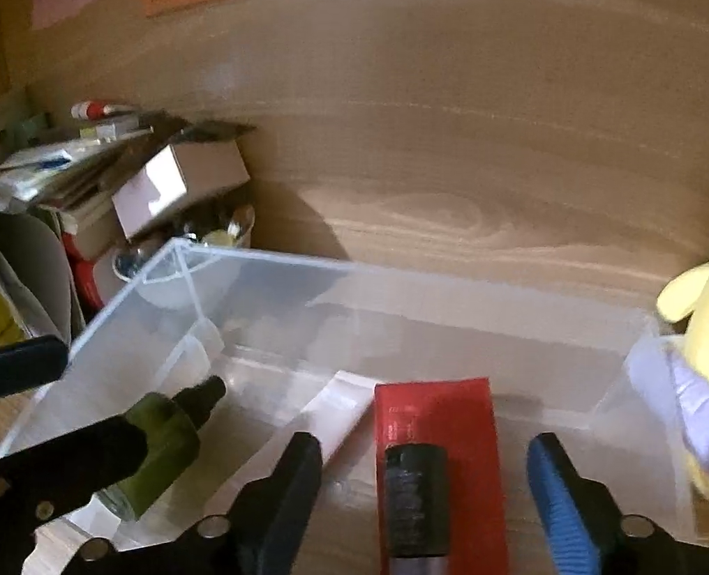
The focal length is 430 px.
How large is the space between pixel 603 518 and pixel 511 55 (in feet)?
0.722

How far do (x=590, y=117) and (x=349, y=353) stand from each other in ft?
0.618

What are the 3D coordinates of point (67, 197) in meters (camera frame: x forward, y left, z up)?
(0.238, 0.194, 0.065)

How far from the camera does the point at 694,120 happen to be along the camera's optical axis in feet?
0.551

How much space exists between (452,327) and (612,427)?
10.0 centimetres

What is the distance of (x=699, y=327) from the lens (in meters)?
0.155

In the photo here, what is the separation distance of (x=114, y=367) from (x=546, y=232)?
0.258 meters

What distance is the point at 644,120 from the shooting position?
184 millimetres

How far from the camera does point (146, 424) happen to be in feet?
0.571

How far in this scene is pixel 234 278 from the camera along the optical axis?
0.231 meters

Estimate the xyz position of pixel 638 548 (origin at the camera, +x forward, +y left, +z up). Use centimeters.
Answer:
(5.5, -5.1, -4.7)

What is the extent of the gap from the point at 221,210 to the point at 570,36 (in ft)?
0.796

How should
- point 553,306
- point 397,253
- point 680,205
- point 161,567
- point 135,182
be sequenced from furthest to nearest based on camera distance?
point 397,253 → point 135,182 → point 680,205 → point 553,306 → point 161,567

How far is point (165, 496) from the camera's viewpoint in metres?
0.190

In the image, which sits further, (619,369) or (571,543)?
(619,369)

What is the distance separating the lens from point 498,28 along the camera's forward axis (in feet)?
0.627

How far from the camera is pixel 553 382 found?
0.664 feet

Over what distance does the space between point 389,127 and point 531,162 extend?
88mm

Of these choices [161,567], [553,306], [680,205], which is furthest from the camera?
[680,205]

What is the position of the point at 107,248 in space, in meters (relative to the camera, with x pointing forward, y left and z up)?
(0.284, 0.186, 0.033)

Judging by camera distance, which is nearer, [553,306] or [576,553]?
[576,553]

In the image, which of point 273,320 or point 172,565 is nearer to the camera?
point 172,565

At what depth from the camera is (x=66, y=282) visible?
0.275 m
